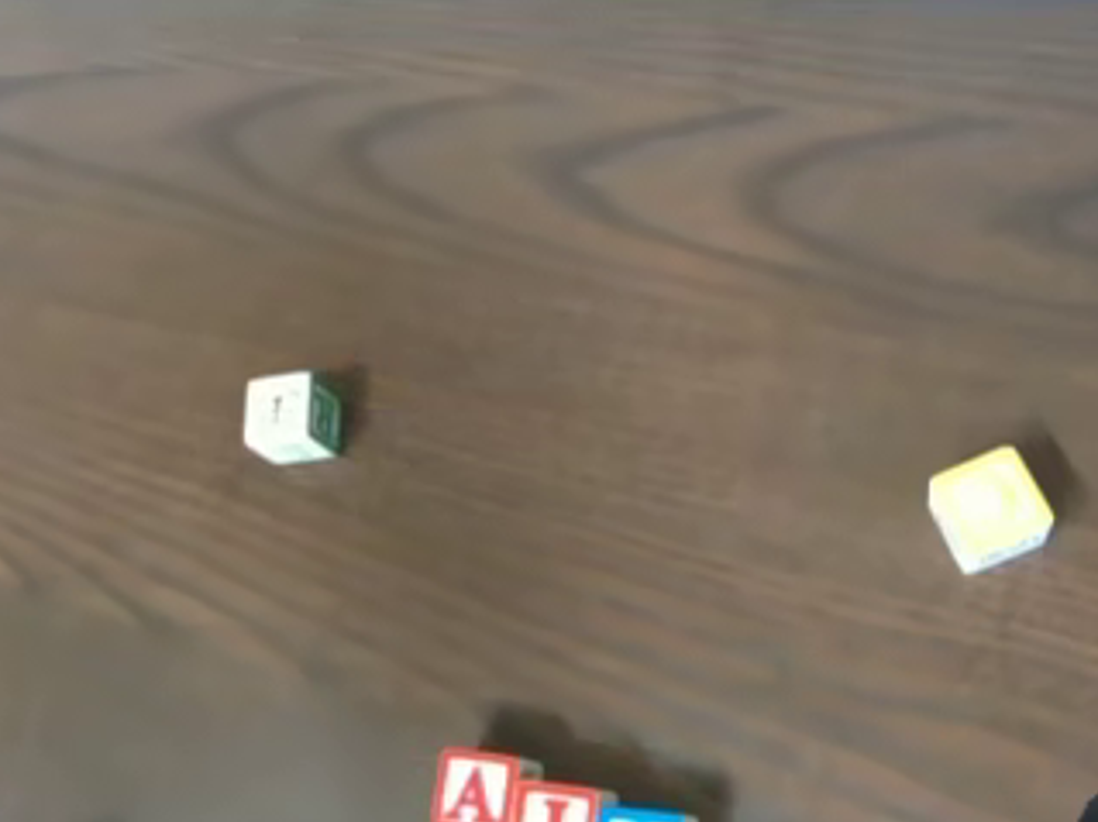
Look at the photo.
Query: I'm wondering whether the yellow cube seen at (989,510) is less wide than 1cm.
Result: No
